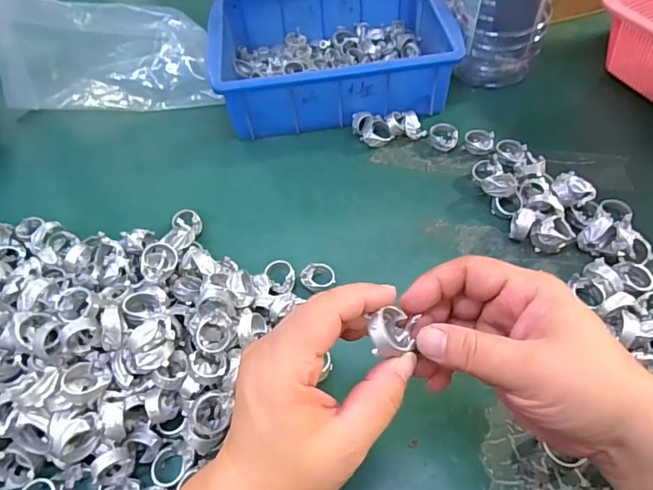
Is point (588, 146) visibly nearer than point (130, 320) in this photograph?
No

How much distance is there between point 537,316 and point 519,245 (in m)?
0.178

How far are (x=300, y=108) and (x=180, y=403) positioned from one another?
29.2 cm

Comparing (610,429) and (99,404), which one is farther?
(99,404)

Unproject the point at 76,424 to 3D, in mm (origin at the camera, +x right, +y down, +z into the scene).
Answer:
(-147, 105, 267)

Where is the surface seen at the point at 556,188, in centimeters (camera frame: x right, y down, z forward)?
(19.3, -4.7, 38.0)

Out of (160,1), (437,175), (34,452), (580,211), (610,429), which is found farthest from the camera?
(160,1)

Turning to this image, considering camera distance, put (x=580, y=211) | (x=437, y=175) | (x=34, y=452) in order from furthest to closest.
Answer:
(x=437, y=175), (x=580, y=211), (x=34, y=452)

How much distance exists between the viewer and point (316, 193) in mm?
426

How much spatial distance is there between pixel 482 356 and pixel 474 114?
333 mm

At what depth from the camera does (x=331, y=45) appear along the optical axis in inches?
21.17

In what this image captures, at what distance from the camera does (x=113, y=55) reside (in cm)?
57.9

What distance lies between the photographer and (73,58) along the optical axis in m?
0.547

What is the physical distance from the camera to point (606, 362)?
0.649 feet

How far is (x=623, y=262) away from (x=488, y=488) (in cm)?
20.1

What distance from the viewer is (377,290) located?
220mm

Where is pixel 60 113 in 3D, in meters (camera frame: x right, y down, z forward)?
(-0.312, -0.154, 0.531)

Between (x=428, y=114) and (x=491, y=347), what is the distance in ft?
1.052

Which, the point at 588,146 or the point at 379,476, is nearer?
the point at 379,476

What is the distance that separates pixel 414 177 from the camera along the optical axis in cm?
42.8

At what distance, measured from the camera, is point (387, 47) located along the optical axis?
52.5 centimetres

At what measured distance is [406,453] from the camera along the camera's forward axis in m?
0.291

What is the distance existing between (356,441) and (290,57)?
43.8cm
